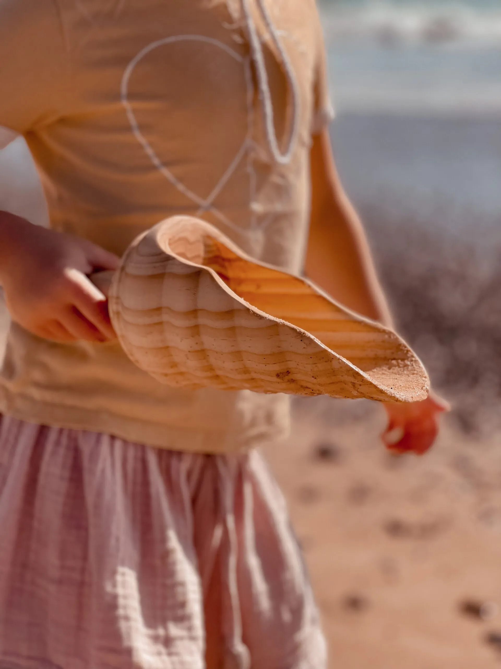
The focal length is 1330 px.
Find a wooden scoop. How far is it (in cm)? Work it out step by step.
Location: (247, 323)
Edge pixels: (95, 275), (426, 385)
Size in pixels = √((426 − 95)² + (385 − 275)²) = 349 px
True size ≈ 20.2 cm
Distance from the camera = focal length × true size / size in pixels = 1330 × 20.2 / 349 = 77.0 cm
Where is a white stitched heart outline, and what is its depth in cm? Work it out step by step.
Location: (149, 148)
Edge pixels: (168, 37), (226, 225)
Size in pixels = √((226 − 168)² + (225 − 37)²) = 197 px
True size ≈ 12.8 cm
Distance from the camera = focal length × true size / size in pixels = 1330 × 12.8 / 197 = 86.4 cm
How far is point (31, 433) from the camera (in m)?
0.885
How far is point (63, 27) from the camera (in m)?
0.824
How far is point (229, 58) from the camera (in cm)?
86.9
